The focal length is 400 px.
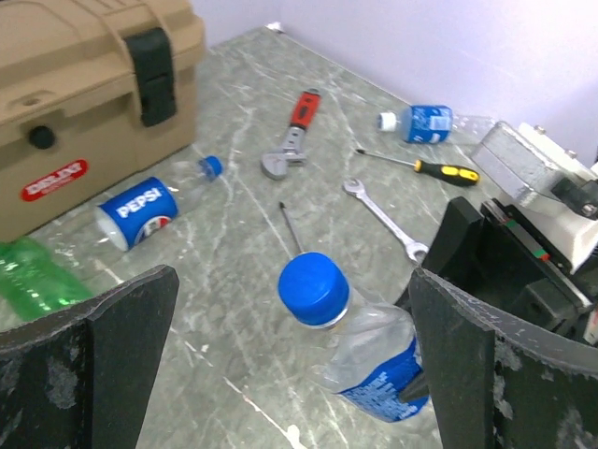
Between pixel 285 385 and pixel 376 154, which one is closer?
pixel 285 385

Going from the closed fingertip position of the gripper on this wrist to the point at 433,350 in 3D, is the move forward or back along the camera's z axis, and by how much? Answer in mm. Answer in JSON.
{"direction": "back", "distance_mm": 29}

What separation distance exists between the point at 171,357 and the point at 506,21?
2.288ft

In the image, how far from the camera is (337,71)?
81.6 centimetres

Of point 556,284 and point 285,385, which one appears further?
point 285,385

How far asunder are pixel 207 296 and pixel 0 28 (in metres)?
0.33

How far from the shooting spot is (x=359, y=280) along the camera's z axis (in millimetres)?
511

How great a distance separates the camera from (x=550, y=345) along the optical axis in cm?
7.7

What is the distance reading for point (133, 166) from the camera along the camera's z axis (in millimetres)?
550

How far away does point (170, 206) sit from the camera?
49.4 cm

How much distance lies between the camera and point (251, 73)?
2.528ft

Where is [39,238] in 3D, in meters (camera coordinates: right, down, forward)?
(-0.310, 0.016, 0.486)

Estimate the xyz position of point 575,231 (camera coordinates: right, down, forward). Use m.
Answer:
(0.135, 0.003, 0.193)

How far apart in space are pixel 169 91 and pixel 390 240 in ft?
1.12

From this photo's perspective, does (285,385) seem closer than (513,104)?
Yes

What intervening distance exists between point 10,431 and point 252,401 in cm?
36.4

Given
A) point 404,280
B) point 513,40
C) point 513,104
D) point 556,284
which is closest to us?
point 556,284

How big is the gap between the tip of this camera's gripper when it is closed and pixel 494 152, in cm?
11.8

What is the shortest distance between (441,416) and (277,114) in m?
0.64

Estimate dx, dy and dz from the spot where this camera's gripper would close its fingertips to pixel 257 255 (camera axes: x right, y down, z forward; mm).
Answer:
(-50, 21, 365)

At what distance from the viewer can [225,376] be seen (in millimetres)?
416

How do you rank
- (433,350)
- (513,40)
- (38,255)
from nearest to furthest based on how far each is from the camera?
1. (433,350)
2. (38,255)
3. (513,40)

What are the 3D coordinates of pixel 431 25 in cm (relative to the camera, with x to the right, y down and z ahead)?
(24.0, -35.9, 72.2)

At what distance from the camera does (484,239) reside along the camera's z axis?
24.3cm

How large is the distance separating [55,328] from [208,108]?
64.8cm

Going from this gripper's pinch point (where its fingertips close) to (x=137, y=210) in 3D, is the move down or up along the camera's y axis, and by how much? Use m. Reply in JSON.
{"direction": "up", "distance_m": 0.034}

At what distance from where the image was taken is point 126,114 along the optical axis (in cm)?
48.4
